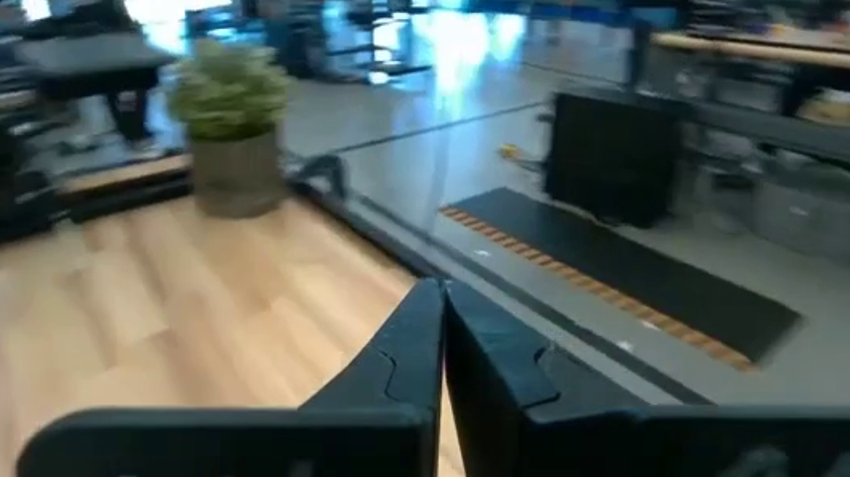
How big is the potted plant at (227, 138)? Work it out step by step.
True size: about 23.2 cm
Endpoints: (227, 216), (229, 44)
Apparent size = sqrt((229 - 227)^2 + (216 - 44)^2) = 172 px
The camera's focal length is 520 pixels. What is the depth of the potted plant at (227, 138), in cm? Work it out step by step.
Depth = focal length * true size / apparent size = 520 * 23.2 / 172 = 70.1 cm
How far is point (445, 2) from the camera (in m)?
5.073
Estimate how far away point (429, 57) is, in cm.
537.8
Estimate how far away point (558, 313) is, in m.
1.951
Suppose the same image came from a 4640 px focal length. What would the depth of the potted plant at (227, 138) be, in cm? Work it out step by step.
Depth = focal length * true size / apparent size = 4640 * 23.2 / 172 = 625.9 cm
